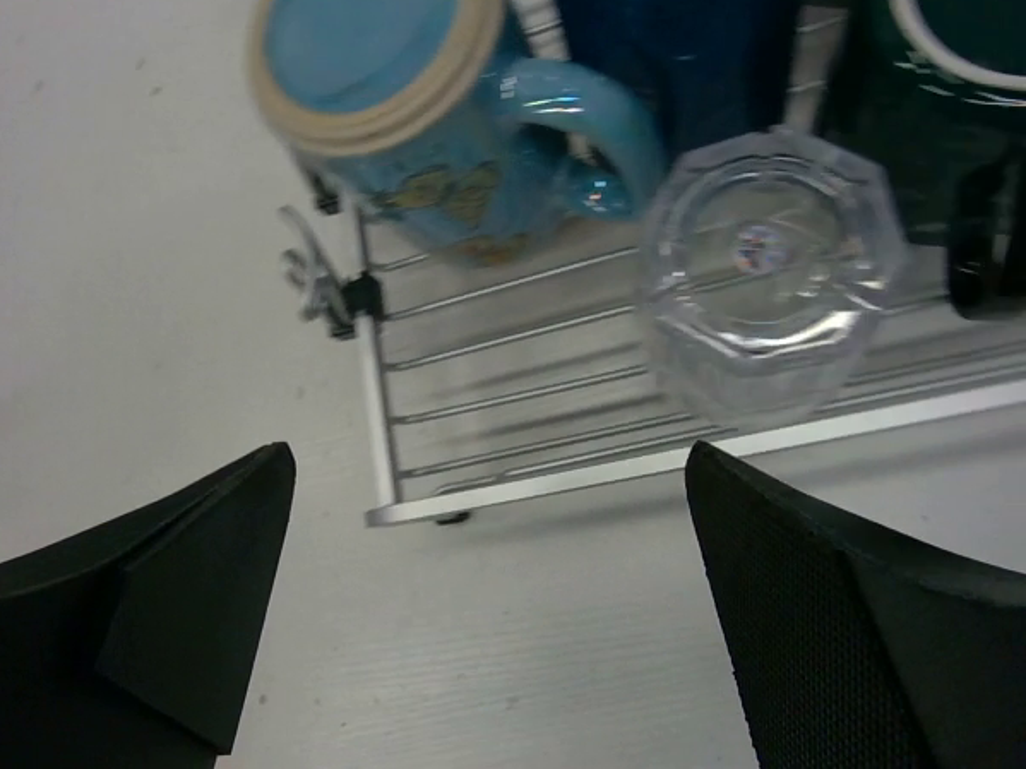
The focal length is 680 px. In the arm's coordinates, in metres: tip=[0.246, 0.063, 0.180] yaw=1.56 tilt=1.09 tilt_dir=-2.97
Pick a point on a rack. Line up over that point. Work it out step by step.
Rack: at (509, 393)
Spot straight below the gripper: (583, 466)
Error right in the image ≈ -0.048 m
Error up in the image ≈ 0.038 m
Image right, in the arm's axes = (cos(yaw), sin(yaw)) = (cos(1.56), sin(1.56)) = (0.011, 1.000)
Image up, in the arm's axes = (-sin(yaw), cos(yaw)) = (-1.000, 0.011)
Move = error right * image right + error up * image up = -0.048 * (0.011, 1.000) + 0.038 * (-1.000, 0.011) = (-0.039, -0.048) m
Goal = tip + move = (0.246, 0.063) + (-0.039, -0.048) = (0.207, 0.015) m
Length of the move = sqrt((-0.039)^2 + (-0.048)^2) = 0.062 m
Lined up before the move (within 0.02 m)? 0.062 >= 0.02, so no
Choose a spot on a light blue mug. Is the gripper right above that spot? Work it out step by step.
Light blue mug: at (396, 74)
Spot straight below the gripper: (583, 466)
Error right in the image ≈ -0.027 m
Error up in the image ≈ 0.102 m
Image right, in the arm's axes = (cos(yaw), sin(yaw)) = (cos(1.56), sin(1.56)) = (0.011, 1.000)
Image up, in the arm's axes = (-sin(yaw), cos(yaw)) = (-1.000, 0.011)
Move = error right * image right + error up * image up = -0.027 * (0.011, 1.000) + 0.102 * (-1.000, 0.011) = (-0.102, -0.026) m
Goal = tip + move = (0.246, 0.063) + (-0.102, -0.026) = (0.144, 0.037) m
Length of the move = sqrt((-0.102)^2 + (-0.026)^2) = 0.105 m
Lined up (within 0.02 m)? 0.105 >= 0.02, so no
